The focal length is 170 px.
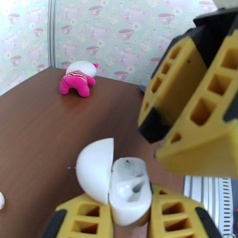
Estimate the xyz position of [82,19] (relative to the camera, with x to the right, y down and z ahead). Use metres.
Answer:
(-0.186, -0.484, 0.683)

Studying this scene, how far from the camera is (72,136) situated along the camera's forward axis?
0.409 m

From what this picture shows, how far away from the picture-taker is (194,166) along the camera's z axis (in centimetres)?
6.1

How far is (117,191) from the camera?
0.233ft

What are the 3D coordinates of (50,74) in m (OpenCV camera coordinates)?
(-0.332, -0.210, 0.719)

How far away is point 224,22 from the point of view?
0.217 feet

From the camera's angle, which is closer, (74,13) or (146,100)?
(146,100)

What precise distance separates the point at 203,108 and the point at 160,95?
0.104ft

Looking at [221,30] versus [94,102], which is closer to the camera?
[221,30]

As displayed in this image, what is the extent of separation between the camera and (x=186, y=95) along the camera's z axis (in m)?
0.090

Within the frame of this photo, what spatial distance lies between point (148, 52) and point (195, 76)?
25.15 inches

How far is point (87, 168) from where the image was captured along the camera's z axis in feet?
0.245

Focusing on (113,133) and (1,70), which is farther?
(1,70)

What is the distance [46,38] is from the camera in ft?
2.459

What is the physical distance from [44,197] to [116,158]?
0.185 metres

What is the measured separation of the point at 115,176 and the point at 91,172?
0.043 feet

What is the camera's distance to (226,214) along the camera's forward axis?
0.238 m
